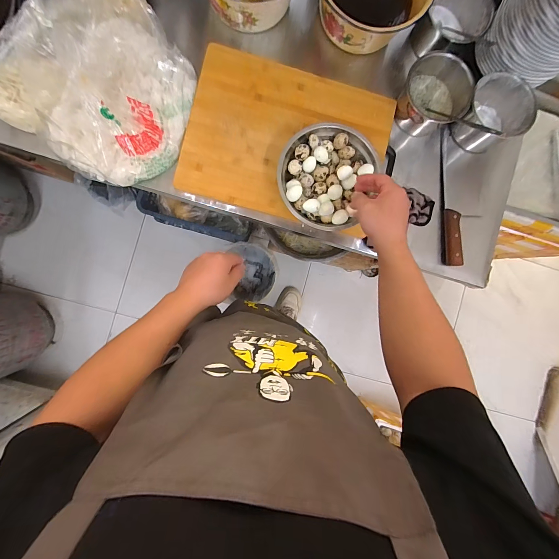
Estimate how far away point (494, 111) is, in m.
0.55
